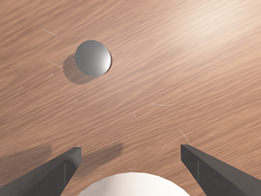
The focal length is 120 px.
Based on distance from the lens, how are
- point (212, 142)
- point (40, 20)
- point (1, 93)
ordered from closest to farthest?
point (40, 20) < point (1, 93) < point (212, 142)

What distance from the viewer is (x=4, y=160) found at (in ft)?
0.720

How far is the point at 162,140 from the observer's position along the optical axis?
8.98 inches

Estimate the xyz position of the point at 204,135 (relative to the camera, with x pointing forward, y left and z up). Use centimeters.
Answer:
(23.1, -13.7, -6.9)

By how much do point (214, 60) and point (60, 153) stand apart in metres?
0.303

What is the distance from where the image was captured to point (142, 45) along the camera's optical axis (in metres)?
0.186

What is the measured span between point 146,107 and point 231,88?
5.72 inches

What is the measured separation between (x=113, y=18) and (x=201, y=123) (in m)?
0.224

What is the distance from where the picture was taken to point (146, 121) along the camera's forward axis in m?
0.217

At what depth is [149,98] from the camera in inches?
8.15

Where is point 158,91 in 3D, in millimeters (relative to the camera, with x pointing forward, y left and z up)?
(205, -46, 11)

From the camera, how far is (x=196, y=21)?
182 mm

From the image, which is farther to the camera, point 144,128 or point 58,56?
point 144,128

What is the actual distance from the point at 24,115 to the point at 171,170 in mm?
281

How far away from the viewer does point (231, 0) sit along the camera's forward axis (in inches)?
7.01

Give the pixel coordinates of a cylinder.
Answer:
[93,58]

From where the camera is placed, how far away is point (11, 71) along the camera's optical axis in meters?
0.184

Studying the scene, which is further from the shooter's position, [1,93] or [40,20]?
[1,93]
